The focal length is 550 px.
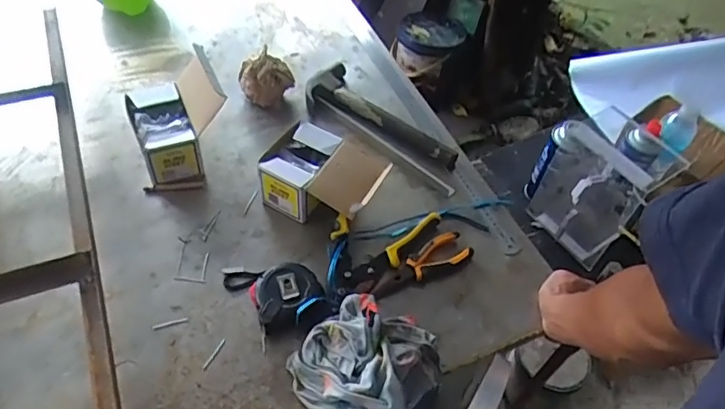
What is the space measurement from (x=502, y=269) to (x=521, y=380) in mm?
523

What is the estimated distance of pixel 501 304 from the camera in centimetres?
75.7

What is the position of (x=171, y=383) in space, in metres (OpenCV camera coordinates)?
(-0.224, 0.210, 0.649)

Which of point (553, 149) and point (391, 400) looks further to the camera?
point (553, 149)

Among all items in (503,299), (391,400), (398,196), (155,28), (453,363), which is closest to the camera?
(391,400)

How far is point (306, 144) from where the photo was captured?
0.801 metres

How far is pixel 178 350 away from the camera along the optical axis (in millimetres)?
675

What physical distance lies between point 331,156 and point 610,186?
48.2cm

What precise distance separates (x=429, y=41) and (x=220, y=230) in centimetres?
123.1

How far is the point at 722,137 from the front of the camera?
120.2 centimetres

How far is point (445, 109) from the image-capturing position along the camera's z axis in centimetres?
203.0

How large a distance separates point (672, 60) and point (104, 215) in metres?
1.232

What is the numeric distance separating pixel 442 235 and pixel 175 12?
0.945 metres

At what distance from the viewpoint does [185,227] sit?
795mm

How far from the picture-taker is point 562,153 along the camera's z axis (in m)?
0.990

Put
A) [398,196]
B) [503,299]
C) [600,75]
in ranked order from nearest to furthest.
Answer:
[503,299], [398,196], [600,75]

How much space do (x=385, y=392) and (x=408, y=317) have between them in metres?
0.118

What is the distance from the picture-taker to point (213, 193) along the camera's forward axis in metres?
0.834

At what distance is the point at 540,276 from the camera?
0.777 m

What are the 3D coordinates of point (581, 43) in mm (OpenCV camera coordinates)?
(1058, -777, 2674)

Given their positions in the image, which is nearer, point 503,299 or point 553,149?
point 503,299

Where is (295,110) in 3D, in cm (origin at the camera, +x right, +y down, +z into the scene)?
(-11.7, -16.4, 96.5)

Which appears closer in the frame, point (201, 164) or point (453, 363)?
point (453, 363)
